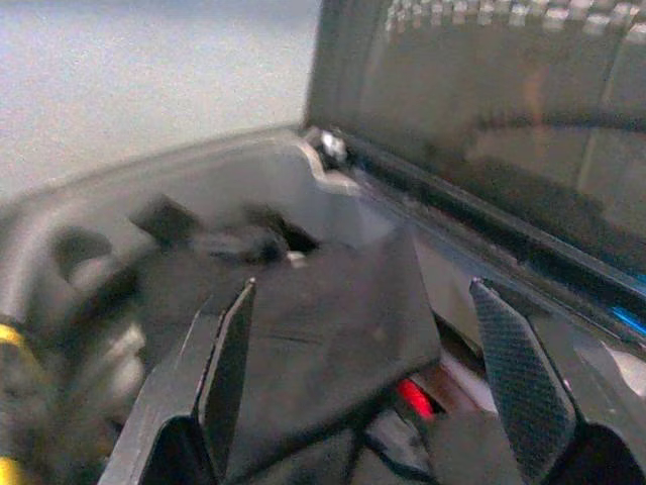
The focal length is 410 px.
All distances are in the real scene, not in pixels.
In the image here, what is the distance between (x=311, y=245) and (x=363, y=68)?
0.17 meters

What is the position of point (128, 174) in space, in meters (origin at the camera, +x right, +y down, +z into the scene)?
(-0.160, -0.052, 0.337)

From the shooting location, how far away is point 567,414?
0.07m

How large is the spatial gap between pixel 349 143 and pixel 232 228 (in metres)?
0.14

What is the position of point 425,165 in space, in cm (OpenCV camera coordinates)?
(8.5, -6.0, 33.6)

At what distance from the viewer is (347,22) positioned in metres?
0.37

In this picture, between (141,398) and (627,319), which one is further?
(627,319)

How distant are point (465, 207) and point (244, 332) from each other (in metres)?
0.23

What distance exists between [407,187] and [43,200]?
277mm

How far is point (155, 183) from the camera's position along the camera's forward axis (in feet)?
1.14

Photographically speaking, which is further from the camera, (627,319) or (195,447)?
(627,319)

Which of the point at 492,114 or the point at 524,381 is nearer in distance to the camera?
the point at 524,381

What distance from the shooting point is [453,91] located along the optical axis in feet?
0.99

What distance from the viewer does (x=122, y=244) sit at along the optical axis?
32.8cm

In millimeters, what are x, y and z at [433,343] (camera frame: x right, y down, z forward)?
(56, 53, 204)

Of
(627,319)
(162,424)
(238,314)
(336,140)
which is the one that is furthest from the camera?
(336,140)

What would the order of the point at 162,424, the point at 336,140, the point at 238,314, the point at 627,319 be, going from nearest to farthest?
the point at 162,424, the point at 238,314, the point at 627,319, the point at 336,140

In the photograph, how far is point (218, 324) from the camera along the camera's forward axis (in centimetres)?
8.3

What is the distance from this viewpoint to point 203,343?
3.09 inches

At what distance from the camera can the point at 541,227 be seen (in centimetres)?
26.2

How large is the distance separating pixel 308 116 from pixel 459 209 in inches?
8.26

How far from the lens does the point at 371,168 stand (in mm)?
368
